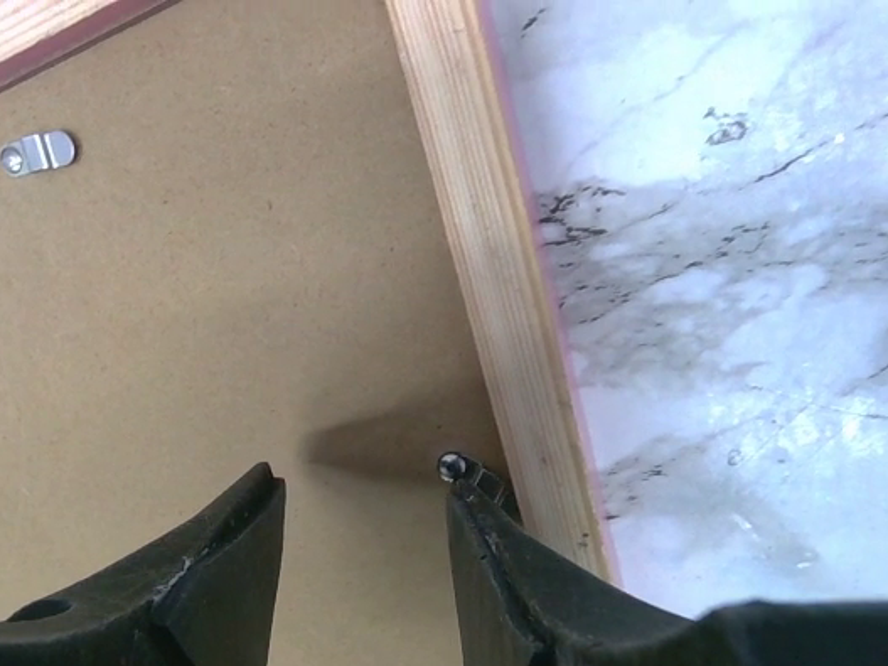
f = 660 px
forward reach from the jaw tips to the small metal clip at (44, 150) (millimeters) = 71
